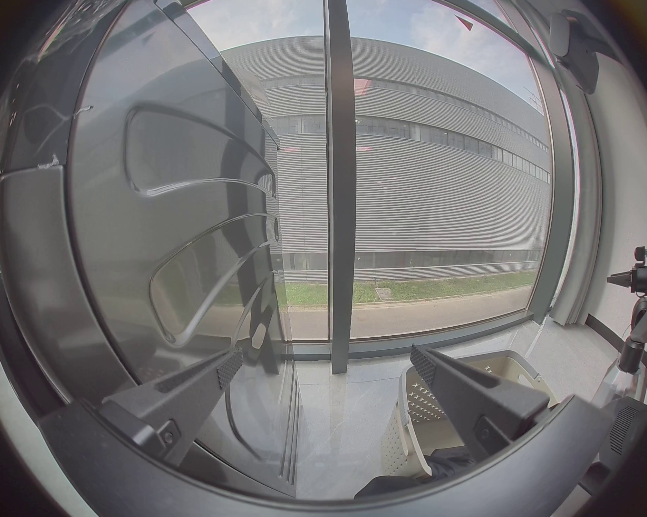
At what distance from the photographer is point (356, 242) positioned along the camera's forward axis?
2.260 ft

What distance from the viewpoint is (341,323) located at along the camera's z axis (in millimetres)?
611

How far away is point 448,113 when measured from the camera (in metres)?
0.529

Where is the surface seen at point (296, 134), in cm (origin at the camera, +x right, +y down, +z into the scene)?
(-9.6, -44.5, 56.1)

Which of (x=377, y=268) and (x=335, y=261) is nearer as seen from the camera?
(x=335, y=261)

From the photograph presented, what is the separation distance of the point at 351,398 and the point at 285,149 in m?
0.962

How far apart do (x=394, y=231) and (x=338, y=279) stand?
316 millimetres

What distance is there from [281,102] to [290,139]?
0.528 feet

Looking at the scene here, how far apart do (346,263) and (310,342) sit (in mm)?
498

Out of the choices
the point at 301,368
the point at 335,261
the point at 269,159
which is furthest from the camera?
the point at 301,368

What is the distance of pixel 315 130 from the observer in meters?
0.558

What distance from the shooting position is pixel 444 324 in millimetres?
837

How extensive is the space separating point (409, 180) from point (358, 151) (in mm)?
226

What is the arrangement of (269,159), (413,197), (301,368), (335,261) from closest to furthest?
(269,159) < (335,261) < (413,197) < (301,368)

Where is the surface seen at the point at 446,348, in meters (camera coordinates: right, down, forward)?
(0.643, 0.472, 0.765)

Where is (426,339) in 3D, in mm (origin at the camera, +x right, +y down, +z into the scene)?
(536, 418, 803)

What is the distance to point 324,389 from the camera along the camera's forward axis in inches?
24.65

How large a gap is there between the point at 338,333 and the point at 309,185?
0.543 metres

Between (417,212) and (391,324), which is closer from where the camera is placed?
(417,212)

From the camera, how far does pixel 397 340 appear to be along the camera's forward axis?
2.699 ft

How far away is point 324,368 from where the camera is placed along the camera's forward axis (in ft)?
2.401

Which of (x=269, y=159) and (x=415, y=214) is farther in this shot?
(x=415, y=214)

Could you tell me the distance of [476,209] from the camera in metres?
0.657
